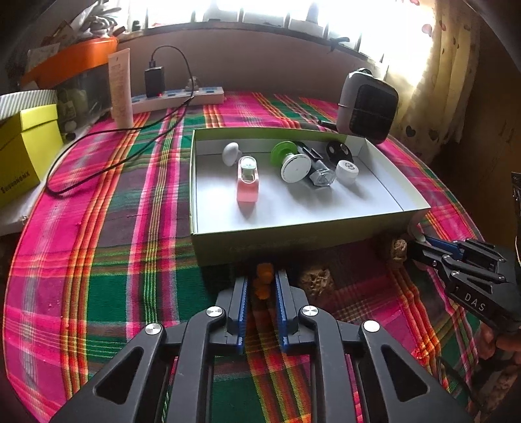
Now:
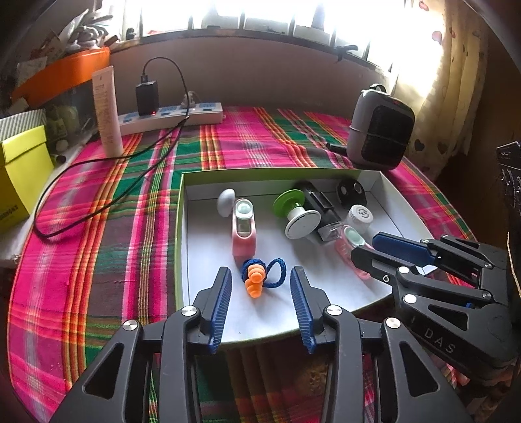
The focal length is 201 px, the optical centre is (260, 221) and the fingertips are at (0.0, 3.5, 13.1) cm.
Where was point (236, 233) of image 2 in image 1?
[241, 179]
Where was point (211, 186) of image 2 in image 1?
[218, 142]
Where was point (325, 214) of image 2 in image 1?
[315, 163]
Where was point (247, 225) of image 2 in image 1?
[251, 174]
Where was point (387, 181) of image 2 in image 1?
[372, 146]
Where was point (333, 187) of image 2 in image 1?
[322, 147]
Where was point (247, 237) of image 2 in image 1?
[251, 182]
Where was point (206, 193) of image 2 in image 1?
[213, 148]
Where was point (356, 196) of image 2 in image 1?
[343, 156]
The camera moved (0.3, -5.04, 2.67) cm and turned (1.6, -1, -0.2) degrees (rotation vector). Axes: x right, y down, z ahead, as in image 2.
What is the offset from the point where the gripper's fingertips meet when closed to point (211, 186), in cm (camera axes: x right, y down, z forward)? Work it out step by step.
Same point in image 1: (218, 142)
Lens distortion: too large to triangulate
Estimated depth ≈ 19.0 cm
Right of the camera ≈ -4.8 cm
Down from the camera ≈ -3.3 cm
Offset = (right, down, depth) - fingertips = (-4.8, -3.3, 19.0) - (0.0, 3.5, 13.1) = (-4.8, -6.8, 5.9) cm
Between the fingers? no
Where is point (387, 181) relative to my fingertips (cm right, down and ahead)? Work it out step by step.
Same point in image 1: (372, 146)
Lens distortion: too large to triangulate
Estimated depth ≈ 21.5 cm
Right of the camera ≈ 16.2 cm
Down from the camera ≈ -5.1 cm
Offset = (right, down, depth) - fingertips = (16.2, -5.1, 21.5) - (0.0, 3.5, 13.1) = (16.2, -8.6, 8.4) cm
Between the fingers? no
